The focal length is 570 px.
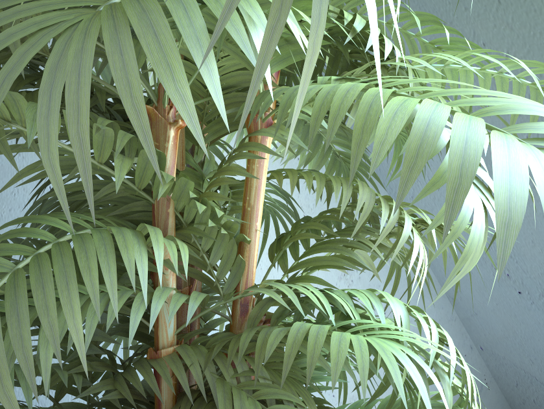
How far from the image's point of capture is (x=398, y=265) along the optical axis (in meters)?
0.93

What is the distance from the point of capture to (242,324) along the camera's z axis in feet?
2.15

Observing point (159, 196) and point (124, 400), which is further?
point (124, 400)

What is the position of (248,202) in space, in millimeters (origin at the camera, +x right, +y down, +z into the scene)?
(-26, -3, 648)

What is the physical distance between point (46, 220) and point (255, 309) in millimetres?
264

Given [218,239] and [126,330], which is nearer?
[218,239]

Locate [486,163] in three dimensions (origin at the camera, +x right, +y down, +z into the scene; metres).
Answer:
(0.59, -0.11, 1.56)

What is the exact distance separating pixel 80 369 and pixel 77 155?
0.43 metres

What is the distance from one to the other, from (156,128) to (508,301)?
1.65 meters

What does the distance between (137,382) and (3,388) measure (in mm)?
222

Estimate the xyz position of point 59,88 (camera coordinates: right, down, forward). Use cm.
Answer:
(-9, -5, 25)

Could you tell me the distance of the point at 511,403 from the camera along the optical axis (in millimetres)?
2369

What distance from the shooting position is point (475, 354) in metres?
2.31

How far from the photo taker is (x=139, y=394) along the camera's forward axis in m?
0.65

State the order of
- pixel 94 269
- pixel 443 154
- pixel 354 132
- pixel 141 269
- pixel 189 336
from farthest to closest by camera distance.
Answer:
pixel 443 154
pixel 189 336
pixel 141 269
pixel 94 269
pixel 354 132

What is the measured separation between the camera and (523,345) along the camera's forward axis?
2.01 meters

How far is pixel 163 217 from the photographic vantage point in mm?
606

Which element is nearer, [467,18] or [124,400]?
[124,400]

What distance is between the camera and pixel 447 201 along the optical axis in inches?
10.9

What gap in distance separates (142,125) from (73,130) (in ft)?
0.09

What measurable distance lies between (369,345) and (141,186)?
295mm

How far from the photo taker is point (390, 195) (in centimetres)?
208

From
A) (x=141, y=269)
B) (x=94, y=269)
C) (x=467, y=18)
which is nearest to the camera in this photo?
(x=94, y=269)
